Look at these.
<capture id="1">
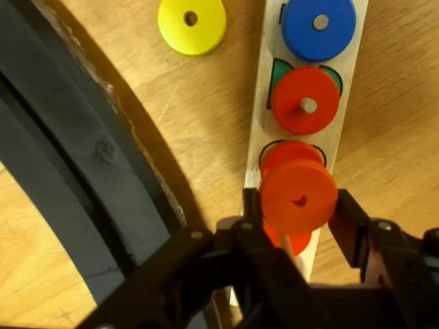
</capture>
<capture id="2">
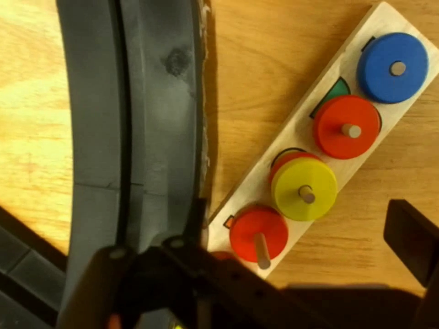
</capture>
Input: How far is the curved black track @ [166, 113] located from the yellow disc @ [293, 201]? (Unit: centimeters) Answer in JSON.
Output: {"value_cm": 8.2}
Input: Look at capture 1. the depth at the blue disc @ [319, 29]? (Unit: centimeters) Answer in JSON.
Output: {"value_cm": 16.7}
